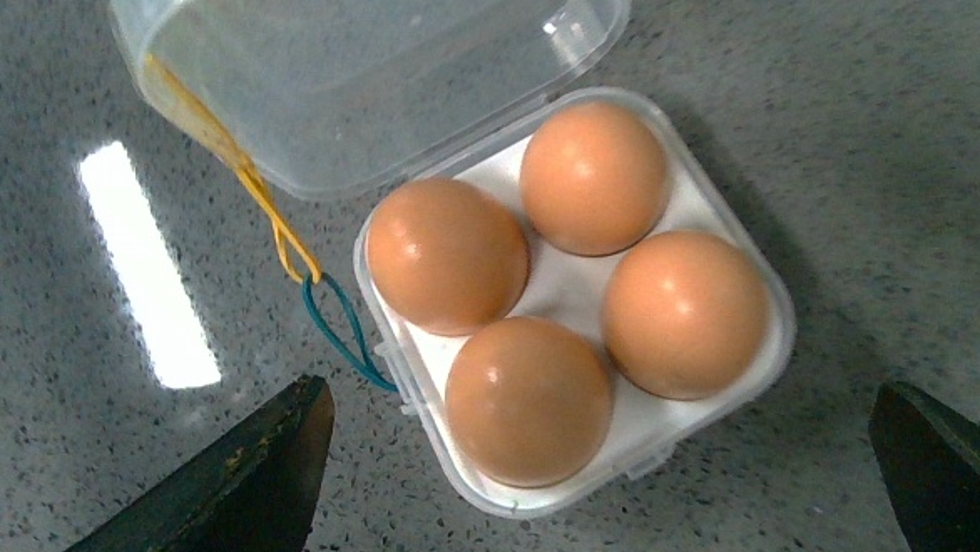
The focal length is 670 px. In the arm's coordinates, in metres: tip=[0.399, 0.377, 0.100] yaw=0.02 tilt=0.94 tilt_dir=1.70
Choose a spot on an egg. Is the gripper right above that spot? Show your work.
Egg: at (529, 390)
Where the gripper would land: (604, 447)
Offset right in the picture: about -0.016 m
Offset up in the picture: about 0.010 m
Picture right, in the arm's axes = (cos(yaw), sin(yaw)) = (cos(0.02), sin(0.02)) = (1.000, 0.020)
Picture up, in the arm's axes = (-sin(yaw), cos(yaw)) = (-0.020, 1.000)
Move = offset right * picture right + offset up * picture up = -0.016 * (1.000, 0.020) + 0.010 * (-0.020, 1.000) = (-0.016, 0.010) m
Target = tip + move = (0.399, 0.377) + (-0.016, 0.010) = (0.383, 0.387) m
Length of the move = sqrt((-0.016)^2 + 0.010^2) = 0.019 m
Lined up (within 0.02 m)? 0.019 < 0.02, so yes
